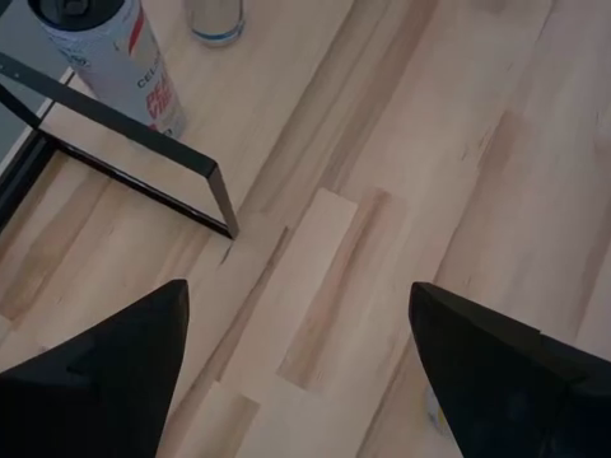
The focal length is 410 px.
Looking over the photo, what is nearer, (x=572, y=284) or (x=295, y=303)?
(x=295, y=303)

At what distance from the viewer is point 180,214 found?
390 millimetres

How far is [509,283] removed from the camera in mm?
404

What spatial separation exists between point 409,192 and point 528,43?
223 mm

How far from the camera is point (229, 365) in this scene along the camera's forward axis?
0.364 m

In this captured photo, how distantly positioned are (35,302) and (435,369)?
1.261 feet

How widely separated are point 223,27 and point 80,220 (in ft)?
0.733

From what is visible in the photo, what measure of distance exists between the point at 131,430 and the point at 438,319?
6.8cm

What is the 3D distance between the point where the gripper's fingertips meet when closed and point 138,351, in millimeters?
51

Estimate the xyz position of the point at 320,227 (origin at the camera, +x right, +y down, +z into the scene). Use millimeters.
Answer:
(13, -2, 399)

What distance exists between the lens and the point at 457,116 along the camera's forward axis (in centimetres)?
43.9

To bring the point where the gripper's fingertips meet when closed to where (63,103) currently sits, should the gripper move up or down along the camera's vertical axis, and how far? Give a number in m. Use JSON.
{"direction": "up", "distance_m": 0.089}

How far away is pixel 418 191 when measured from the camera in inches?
16.39

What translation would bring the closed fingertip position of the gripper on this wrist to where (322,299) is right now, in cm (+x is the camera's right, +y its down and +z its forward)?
(1.4, 4.5, 27.5)

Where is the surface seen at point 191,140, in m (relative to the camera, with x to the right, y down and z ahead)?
(-0.102, -0.079, 0.360)

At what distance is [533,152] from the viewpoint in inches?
17.20

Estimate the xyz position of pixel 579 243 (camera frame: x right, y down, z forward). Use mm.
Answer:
(265, 14, 419)

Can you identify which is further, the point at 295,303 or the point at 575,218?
the point at 575,218

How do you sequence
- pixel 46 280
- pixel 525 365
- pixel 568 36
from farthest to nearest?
1. pixel 568 36
2. pixel 46 280
3. pixel 525 365

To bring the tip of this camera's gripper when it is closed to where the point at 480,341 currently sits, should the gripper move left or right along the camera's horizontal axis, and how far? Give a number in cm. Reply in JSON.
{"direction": "right", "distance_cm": 3.3}

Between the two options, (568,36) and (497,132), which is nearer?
(497,132)

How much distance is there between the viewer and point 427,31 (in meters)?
0.459

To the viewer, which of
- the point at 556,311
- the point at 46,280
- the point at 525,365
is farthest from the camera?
the point at 556,311

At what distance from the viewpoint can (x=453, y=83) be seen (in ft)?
1.466

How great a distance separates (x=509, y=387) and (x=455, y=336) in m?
0.017

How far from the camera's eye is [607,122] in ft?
1.482

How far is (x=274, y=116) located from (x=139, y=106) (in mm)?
128
